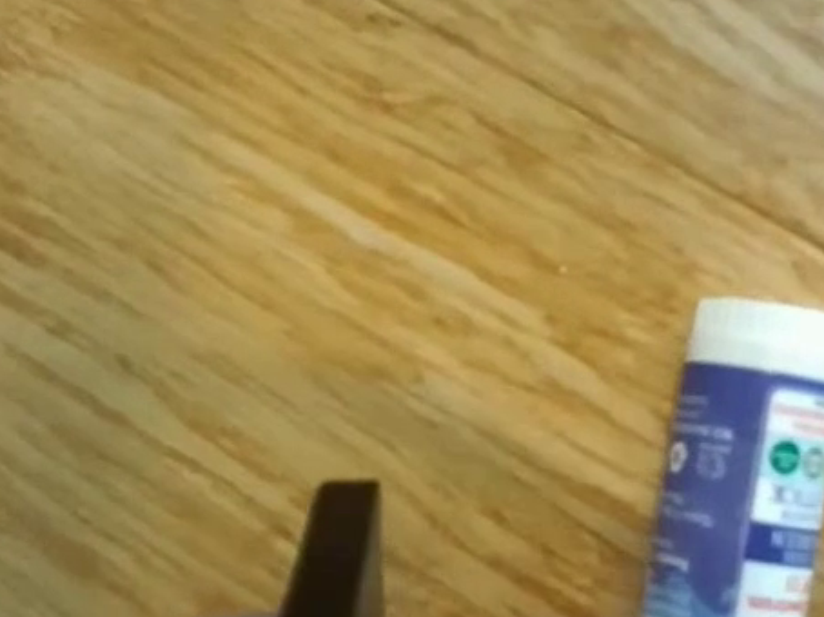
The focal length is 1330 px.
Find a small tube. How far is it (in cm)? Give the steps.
Pixel: (750, 438)
Opposite edges: (652, 558), (808, 584)
Apparent size = √((808 − 652)² + (584 − 558)²) = 158 px
Physical size ≈ 2.2 cm
Distance from the camera = focal length × physical size ÷ apparent size = 1330 × 2.2 ÷ 158 = 18.5 cm
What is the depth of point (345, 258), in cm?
22.5
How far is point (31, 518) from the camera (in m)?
0.236
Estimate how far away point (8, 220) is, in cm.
24.0
